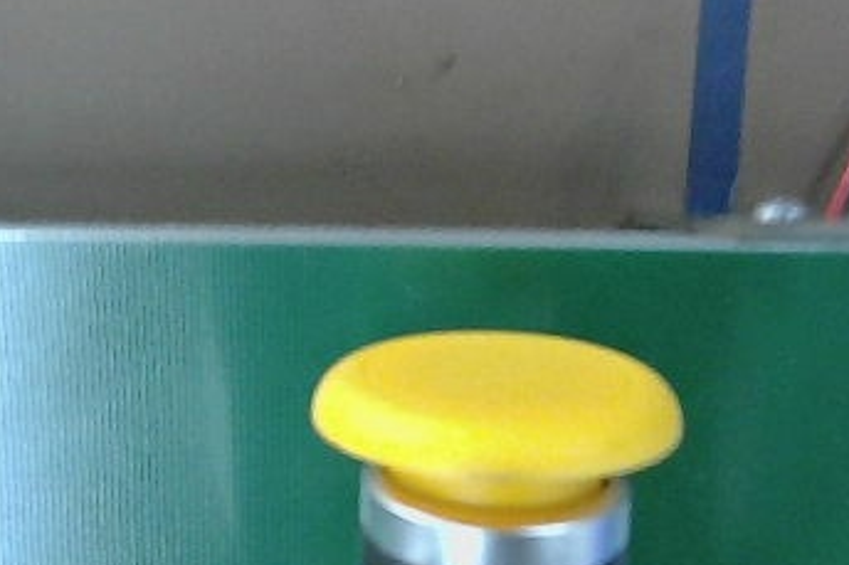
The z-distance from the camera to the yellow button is 128 millimeters.
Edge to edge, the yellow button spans 43 millimeters.
